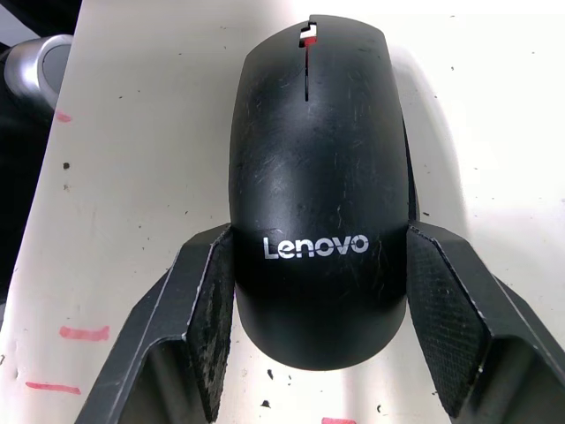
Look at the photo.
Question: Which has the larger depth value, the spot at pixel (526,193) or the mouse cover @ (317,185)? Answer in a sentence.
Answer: The spot at pixel (526,193) is farther.

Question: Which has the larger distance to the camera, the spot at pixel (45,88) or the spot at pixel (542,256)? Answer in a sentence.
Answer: The spot at pixel (45,88) lies farther out.

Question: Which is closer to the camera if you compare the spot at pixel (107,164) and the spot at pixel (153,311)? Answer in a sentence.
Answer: That would be the spot at pixel (153,311).

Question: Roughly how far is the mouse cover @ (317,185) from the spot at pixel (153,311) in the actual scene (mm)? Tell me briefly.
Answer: Best guess: 48 millimeters.

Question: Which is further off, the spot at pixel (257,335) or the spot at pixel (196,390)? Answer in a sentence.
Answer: The spot at pixel (257,335) is farther.

